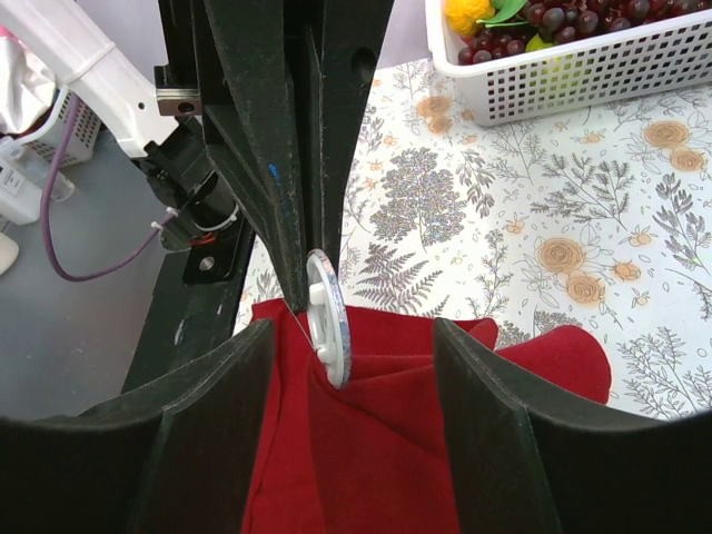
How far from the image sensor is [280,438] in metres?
0.384

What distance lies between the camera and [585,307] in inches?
14.60

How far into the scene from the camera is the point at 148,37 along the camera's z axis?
0.700 metres

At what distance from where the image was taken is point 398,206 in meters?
0.498

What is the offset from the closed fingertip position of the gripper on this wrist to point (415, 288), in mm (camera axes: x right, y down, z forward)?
(60, -3, 282)

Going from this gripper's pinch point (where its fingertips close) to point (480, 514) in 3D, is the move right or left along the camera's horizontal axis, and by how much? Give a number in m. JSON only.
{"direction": "right", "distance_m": 0.028}

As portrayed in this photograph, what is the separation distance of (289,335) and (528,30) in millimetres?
438

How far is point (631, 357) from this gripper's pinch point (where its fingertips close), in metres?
0.291

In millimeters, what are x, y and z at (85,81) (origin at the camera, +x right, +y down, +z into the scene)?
(-248, -174, 395)

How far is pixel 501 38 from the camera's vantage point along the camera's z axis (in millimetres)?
494

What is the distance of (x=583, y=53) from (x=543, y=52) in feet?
0.132

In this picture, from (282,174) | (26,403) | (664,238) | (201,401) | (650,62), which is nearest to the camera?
(201,401)

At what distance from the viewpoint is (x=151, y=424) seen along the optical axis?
0.205 ft

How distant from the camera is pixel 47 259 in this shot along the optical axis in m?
0.659

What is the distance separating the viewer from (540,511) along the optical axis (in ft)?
0.217

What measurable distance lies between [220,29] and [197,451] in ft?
0.324

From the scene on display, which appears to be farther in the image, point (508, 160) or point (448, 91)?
point (448, 91)

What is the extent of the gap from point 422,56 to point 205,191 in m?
0.389

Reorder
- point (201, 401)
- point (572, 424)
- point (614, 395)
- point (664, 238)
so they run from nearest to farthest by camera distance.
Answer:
point (572, 424)
point (201, 401)
point (614, 395)
point (664, 238)

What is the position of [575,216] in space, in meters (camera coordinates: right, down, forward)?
(0.213, -0.054, 0.422)

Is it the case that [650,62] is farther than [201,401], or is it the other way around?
[650,62]

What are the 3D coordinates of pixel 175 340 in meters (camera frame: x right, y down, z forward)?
(-0.204, 0.078, 0.491)

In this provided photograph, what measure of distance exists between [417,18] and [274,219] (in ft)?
2.087

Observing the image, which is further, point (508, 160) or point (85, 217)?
point (85, 217)

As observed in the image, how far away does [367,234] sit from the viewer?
0.490 m

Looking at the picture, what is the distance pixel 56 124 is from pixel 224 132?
72.4 cm

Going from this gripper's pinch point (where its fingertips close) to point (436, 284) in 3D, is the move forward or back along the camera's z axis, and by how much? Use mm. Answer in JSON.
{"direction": "forward", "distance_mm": 278}
